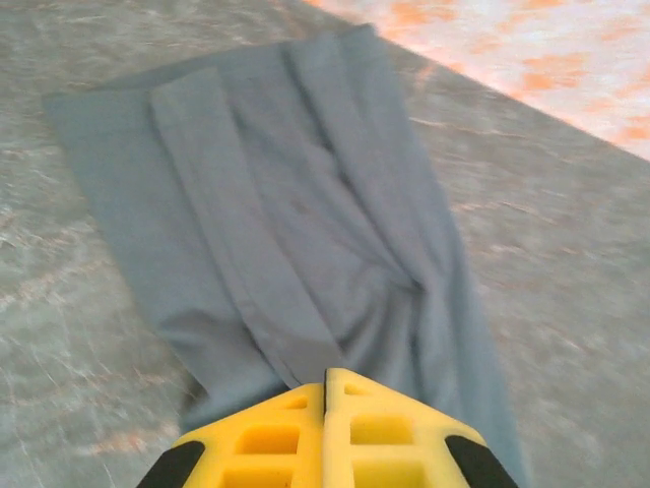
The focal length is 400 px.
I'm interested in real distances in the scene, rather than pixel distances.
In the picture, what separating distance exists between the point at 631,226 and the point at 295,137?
0.38 meters

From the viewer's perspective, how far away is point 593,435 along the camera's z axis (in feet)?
1.13

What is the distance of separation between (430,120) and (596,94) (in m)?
0.17

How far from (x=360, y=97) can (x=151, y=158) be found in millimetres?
160

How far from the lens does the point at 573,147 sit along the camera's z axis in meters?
0.40

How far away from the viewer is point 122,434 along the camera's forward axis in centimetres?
20.8

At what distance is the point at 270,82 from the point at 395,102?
0.338ft

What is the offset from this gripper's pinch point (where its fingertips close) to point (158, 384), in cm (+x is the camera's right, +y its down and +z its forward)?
(-9.0, 4.2, 12.5)

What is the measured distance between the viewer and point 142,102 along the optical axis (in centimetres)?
24.0

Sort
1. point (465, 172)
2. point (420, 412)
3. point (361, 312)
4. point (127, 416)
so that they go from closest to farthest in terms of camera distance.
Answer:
point (420, 412)
point (127, 416)
point (361, 312)
point (465, 172)

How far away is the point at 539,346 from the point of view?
33.7 cm

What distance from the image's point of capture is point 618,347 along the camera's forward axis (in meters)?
0.38

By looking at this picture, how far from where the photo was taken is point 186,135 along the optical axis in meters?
0.25

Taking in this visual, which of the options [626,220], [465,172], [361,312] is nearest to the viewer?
[361,312]

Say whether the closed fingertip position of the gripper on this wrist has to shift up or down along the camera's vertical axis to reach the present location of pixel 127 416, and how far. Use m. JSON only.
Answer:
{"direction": "down", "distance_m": 0.056}

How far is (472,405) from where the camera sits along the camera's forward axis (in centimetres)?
29.9

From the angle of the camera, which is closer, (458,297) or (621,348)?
(458,297)

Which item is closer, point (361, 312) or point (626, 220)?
point (361, 312)

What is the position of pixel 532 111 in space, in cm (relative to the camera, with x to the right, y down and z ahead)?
(20.6, -13.0, 38.4)

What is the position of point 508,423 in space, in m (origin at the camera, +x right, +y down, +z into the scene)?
(0.147, 0.139, 0.309)

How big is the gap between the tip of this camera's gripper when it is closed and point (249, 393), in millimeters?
159

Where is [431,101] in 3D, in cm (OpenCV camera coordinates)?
(9.3, -12.0, 33.3)

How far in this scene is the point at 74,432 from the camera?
200mm

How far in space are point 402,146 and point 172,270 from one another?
0.20 metres

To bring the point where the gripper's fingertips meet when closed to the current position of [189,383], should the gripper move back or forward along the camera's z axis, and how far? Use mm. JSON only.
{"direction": "forward", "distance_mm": 131}

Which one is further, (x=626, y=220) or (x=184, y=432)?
(x=626, y=220)

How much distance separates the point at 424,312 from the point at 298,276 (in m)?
0.10
